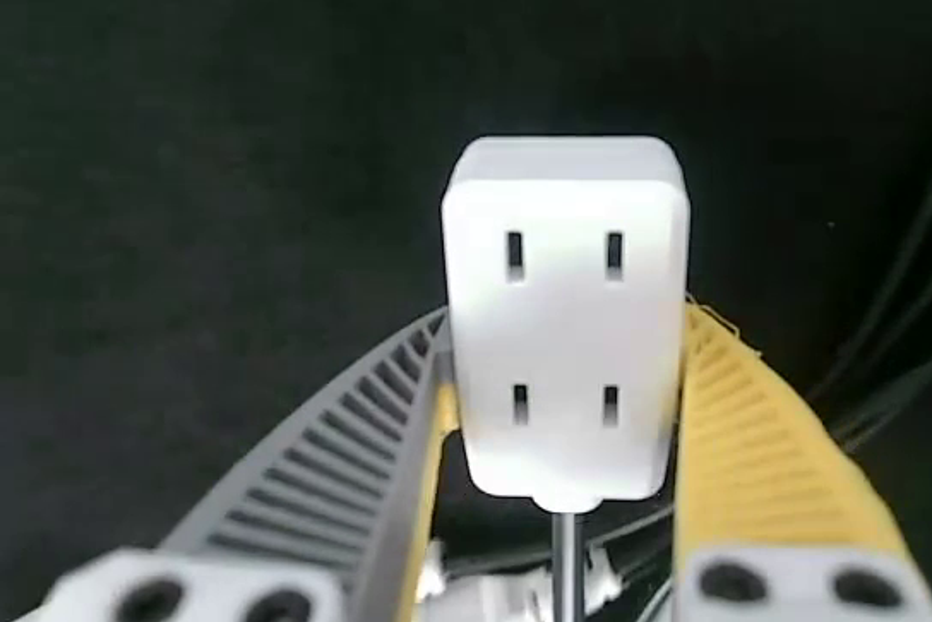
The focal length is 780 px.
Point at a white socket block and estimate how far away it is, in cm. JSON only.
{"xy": [566, 228], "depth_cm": 9.4}
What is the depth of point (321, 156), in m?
0.134
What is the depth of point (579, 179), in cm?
9.3
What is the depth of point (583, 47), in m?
0.124
